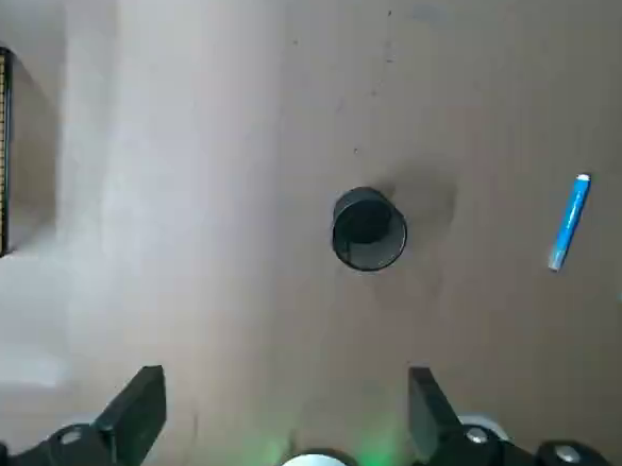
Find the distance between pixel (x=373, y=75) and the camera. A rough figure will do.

52 centimeters

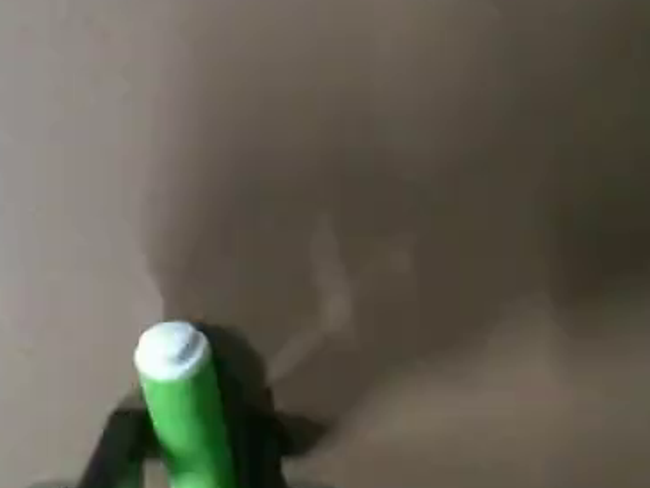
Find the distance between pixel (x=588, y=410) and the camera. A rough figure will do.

17 centimeters

